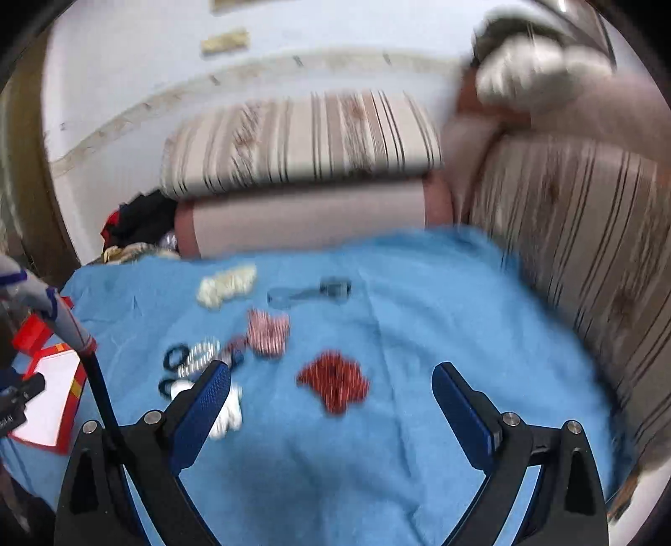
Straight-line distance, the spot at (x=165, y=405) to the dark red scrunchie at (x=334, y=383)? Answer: 10.0 in
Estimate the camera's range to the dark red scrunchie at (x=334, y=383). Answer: 11.8 in
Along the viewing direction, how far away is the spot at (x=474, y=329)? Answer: 14.4 in
